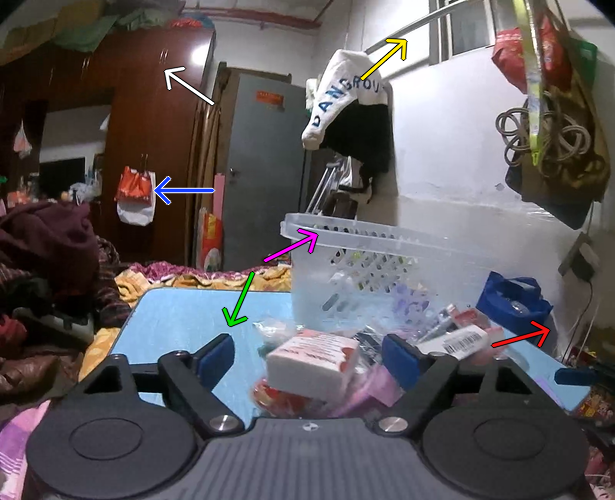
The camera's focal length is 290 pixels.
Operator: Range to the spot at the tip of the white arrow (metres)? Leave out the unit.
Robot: 1.723
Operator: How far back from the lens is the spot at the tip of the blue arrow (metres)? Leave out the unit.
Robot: 2.039
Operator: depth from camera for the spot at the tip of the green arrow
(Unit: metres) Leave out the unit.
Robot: 0.334
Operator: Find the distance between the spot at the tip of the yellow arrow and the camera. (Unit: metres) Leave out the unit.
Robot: 1.141
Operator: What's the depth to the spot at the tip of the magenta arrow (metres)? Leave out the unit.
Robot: 0.281
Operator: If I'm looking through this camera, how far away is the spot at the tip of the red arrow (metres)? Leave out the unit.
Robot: 0.604
